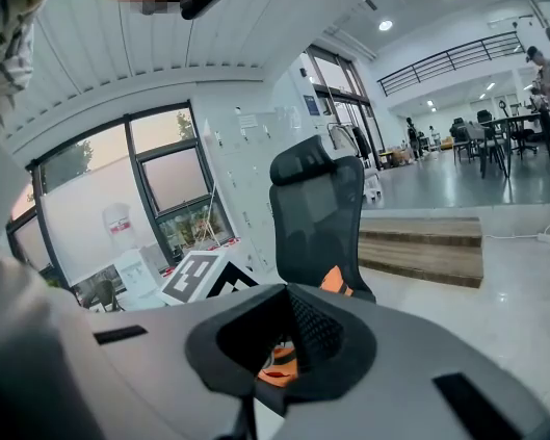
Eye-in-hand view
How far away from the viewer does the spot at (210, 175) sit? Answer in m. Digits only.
2.10
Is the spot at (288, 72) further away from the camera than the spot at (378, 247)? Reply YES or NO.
YES
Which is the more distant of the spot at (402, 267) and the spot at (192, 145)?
spot at (192, 145)
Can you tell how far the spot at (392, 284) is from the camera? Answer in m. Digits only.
0.97
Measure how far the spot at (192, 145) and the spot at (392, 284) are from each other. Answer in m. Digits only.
2.73
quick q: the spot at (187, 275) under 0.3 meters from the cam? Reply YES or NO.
YES
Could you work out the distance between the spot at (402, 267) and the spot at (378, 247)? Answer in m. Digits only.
0.36
